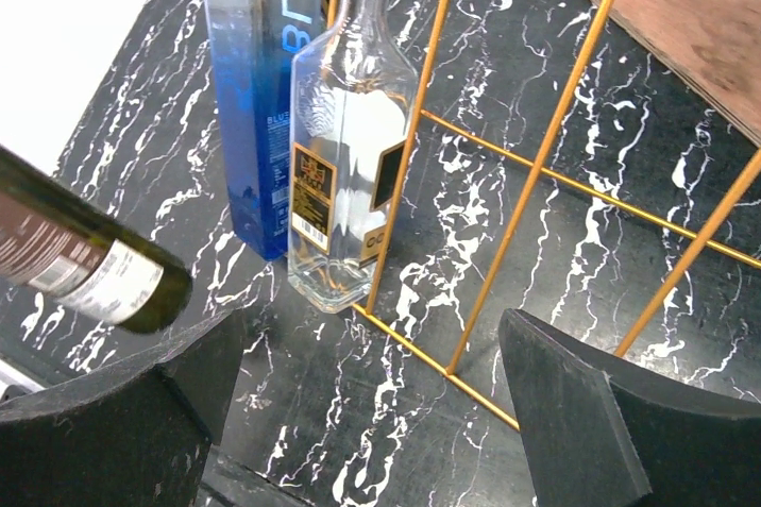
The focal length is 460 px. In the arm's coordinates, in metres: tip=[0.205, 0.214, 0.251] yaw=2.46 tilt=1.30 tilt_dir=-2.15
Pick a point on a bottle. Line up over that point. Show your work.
Bottle: at (9, 222)
Where the gripper would land: (475, 393)
Error right in the image ≈ -0.241 m
Error up in the image ≈ 0.092 m
Image right, in the arm's axes = (cos(yaw), sin(yaw)) = (cos(2.46), sin(2.46)) = (-0.777, 0.630)
Image up, in the arm's axes = (-sin(yaw), cos(yaw)) = (-0.630, -0.777)
Move = error right · image right + error up · image up = -0.241 · (-0.777, 0.630) + 0.092 · (-0.630, -0.777) = (0.129, -0.223) m
New position = tip + move = (0.205, 0.214) + (0.129, -0.223) = (0.334, -0.009) m
Distance to move = √(0.129² + (-0.223)²) = 0.258 m
Already lined up (within 0.02 m)? 0.258 ≥ 0.02, so no
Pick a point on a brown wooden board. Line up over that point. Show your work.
Brown wooden board: at (703, 36)
Where the gripper would land: (475, 393)
Error right in the image ≈ 0.216 m
Error up in the image ≈ 0.268 m
Image right, in the arm's axes = (cos(yaw), sin(yaw)) = (cos(2.46), sin(2.46)) = (-0.777, 0.630)
Image up, in the arm's axes = (-sin(yaw), cos(yaw)) = (-0.630, -0.777)
Move = error right · image right + error up · image up = 0.216 · (-0.777, 0.630) + 0.268 · (-0.630, -0.777) = (-0.337, -0.072) m
New position = tip + move = (0.205, 0.214) + (-0.337, -0.072) = (-0.132, 0.142) m
Distance to move = √((-0.337)² + (-0.072)²) = 0.345 m
Already lined up (within 0.02 m)? 0.345 ≥ 0.02, so no
